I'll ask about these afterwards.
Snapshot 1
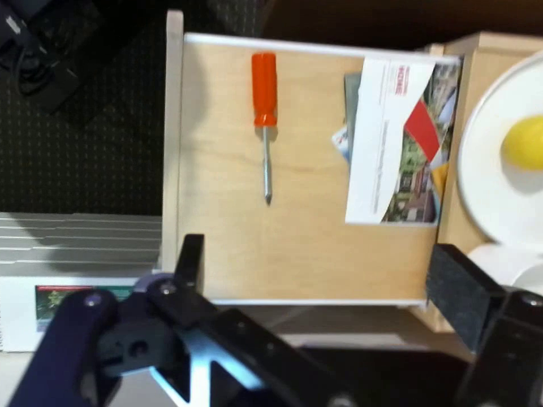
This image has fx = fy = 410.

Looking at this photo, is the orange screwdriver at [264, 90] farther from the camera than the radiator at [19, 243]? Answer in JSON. {"result": false}
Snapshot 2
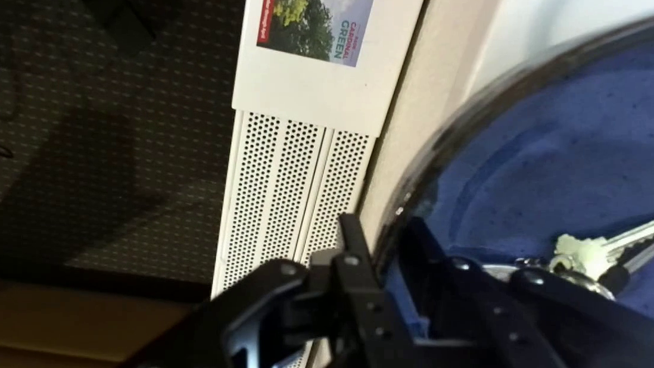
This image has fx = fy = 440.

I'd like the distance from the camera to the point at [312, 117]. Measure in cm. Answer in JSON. {"result_cm": 35.7}
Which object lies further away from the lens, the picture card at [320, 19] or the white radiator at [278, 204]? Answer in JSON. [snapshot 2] {"result": "white radiator"}
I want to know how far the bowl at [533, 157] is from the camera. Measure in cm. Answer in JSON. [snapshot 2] {"result_cm": 17.0}
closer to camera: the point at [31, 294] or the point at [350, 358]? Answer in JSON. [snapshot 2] {"result": "point at [350, 358]"}
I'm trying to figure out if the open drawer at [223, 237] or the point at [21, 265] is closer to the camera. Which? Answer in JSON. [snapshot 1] {"result": "open drawer at [223, 237]"}
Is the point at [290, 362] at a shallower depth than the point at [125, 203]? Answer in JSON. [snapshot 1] {"result": true}
